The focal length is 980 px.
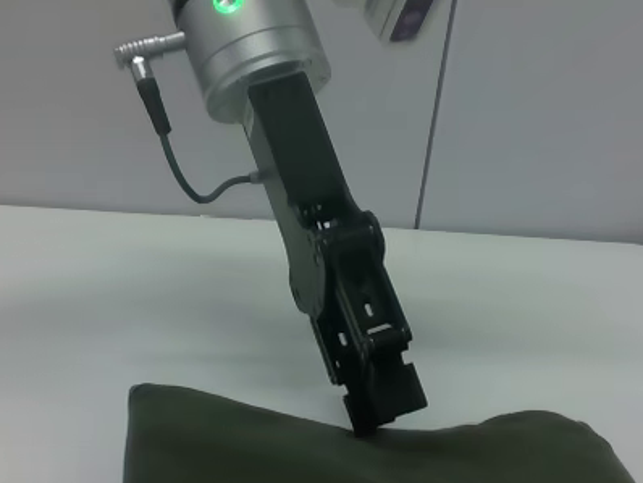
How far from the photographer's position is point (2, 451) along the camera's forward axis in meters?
0.412

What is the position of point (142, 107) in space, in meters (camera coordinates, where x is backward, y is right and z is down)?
(-0.698, -0.126, -0.094)

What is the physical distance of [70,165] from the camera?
0.703 m

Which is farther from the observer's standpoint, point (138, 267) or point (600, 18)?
point (600, 18)

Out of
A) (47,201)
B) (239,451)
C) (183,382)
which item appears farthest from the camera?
(47,201)

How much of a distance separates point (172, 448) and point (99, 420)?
0.045m

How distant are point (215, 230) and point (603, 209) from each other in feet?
1.052

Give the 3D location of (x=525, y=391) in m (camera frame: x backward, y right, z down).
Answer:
(-0.525, 0.110, 0.081)

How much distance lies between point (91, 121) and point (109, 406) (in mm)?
292

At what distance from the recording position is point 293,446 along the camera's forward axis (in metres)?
0.429

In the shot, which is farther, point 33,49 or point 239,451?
point 33,49

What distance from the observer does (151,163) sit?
2.341 ft

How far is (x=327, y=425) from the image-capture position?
1.514 ft

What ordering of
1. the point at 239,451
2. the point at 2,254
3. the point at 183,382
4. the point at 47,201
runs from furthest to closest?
the point at 47,201 > the point at 2,254 > the point at 183,382 > the point at 239,451

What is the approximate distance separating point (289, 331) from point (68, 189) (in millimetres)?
238

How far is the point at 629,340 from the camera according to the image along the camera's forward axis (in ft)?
2.002

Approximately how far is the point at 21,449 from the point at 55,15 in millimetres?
349

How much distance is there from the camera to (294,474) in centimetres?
40.9

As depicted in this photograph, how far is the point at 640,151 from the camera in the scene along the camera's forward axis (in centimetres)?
79.1

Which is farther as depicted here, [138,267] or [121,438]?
[138,267]

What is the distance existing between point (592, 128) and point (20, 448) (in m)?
0.525

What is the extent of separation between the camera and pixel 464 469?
0.428 m

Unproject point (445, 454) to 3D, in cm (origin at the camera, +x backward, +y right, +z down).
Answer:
(-44.0, 5.6, 9.7)
